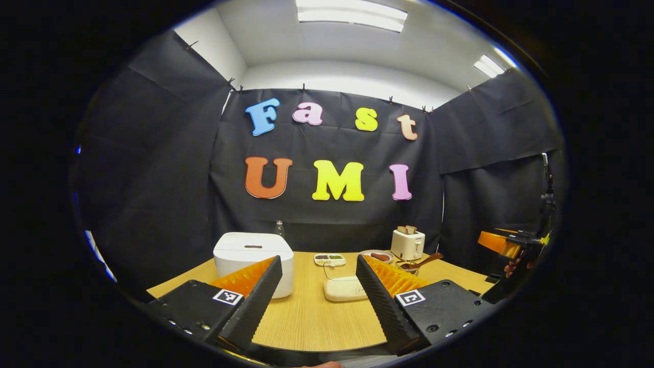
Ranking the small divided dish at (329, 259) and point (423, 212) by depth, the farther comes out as point (423, 212).
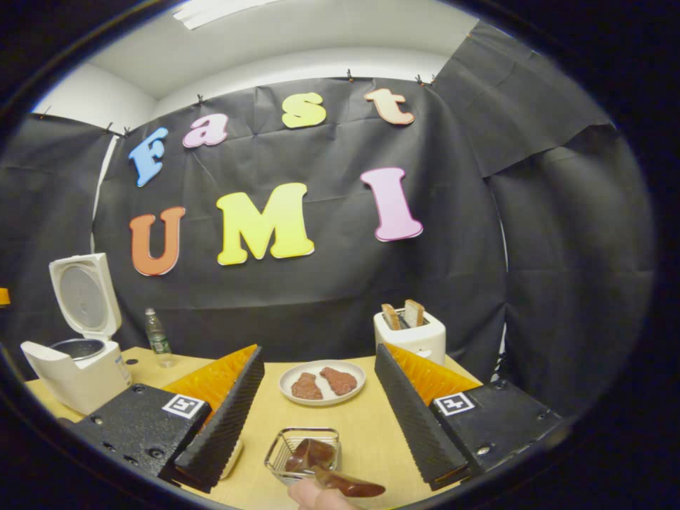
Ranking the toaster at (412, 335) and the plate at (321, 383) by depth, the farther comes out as the plate.
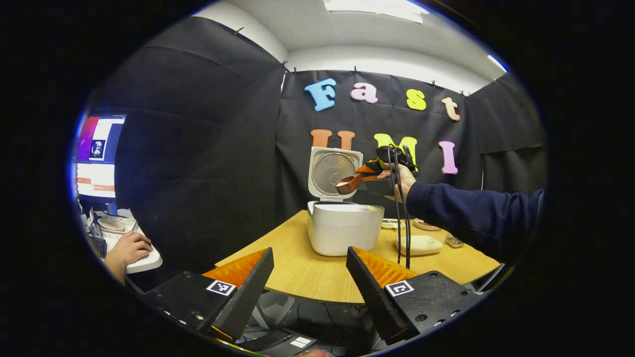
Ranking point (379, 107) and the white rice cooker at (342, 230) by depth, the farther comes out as point (379, 107).
